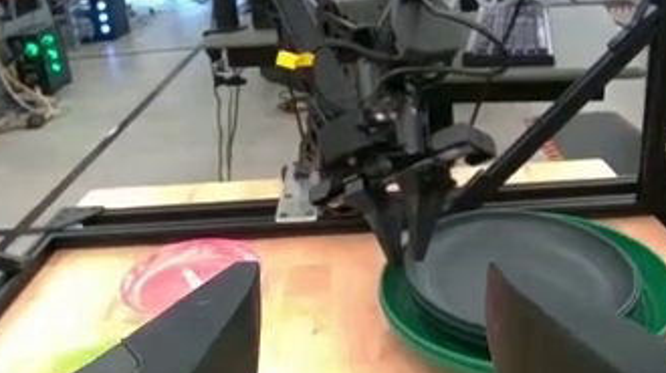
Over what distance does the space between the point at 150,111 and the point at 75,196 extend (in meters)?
1.26

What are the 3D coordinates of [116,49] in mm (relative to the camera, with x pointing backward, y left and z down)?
(-5846, 1960, -1239)

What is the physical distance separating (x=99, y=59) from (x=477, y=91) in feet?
16.89

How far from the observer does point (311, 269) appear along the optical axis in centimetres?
71.6

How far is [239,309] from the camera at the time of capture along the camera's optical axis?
0.283 ft

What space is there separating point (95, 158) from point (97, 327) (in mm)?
3129

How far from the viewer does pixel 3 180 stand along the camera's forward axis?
341.4cm

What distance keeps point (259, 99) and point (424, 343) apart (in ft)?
12.34

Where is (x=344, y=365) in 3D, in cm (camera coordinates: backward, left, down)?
(-56.7, -0.9, 15.6)

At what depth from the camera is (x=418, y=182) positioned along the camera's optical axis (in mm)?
571

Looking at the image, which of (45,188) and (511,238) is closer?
(511,238)

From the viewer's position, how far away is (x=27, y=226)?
288.0 cm

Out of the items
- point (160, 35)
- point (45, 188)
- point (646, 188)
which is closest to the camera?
point (646, 188)

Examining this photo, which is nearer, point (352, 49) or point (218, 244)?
point (352, 49)

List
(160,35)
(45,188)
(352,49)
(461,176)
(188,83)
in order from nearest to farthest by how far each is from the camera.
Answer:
(352,49) < (461,176) < (45,188) < (188,83) < (160,35)

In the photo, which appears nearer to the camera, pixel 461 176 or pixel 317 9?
pixel 317 9

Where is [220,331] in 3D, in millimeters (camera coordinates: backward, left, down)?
(-78, 13, 17)

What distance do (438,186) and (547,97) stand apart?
627mm

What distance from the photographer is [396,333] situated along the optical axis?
54.9 centimetres

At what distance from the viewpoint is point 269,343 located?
23.69 inches

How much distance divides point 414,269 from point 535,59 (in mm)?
670

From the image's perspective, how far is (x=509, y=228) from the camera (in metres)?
0.69

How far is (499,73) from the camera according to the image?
3.707 feet
